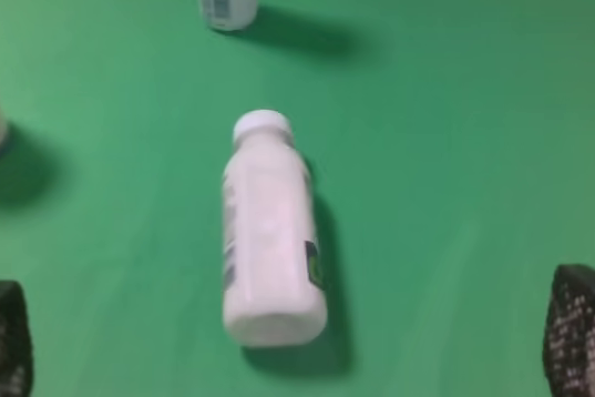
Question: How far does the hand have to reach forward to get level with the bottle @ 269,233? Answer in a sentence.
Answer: Along the gripper's pointing direction, the bottle @ 269,233 lies ahead of the fingertips by 22.3 centimetres.

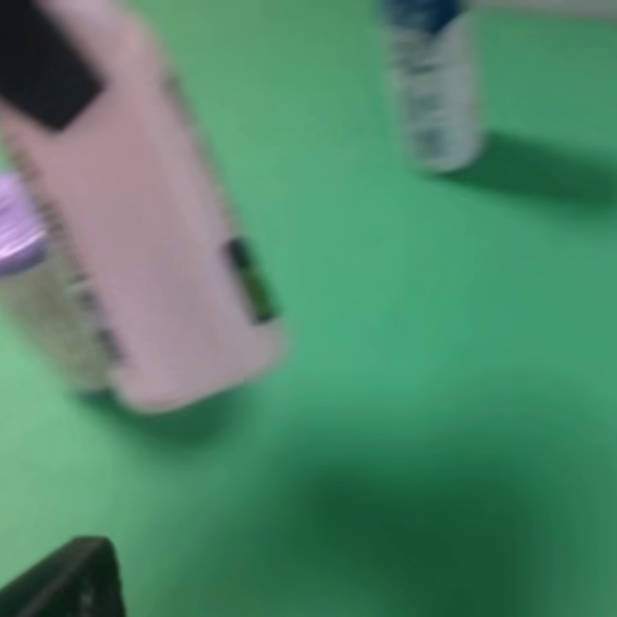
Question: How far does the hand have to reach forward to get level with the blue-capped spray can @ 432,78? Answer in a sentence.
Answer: Along the gripper's pointing direction, the blue-capped spray can @ 432,78 lies ahead of the fingertips by 37.5 centimetres.

